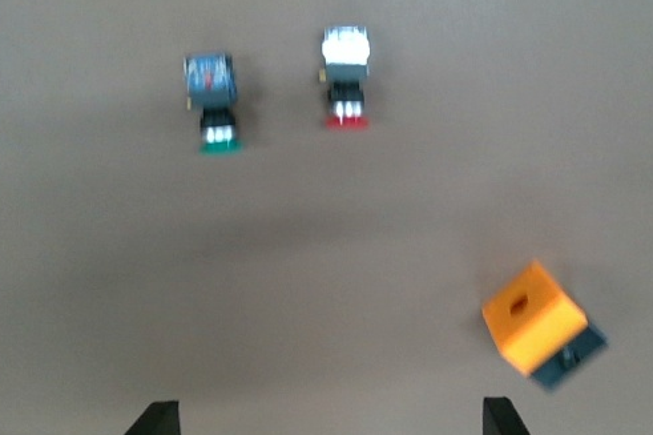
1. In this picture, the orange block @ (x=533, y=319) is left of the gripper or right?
Right.
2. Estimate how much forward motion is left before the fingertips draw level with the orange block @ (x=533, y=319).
~10.3 inches.
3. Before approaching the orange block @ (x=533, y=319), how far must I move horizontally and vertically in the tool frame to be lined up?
6.1 inches right; 2.2 inches down.
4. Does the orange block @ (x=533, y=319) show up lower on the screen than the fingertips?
No.
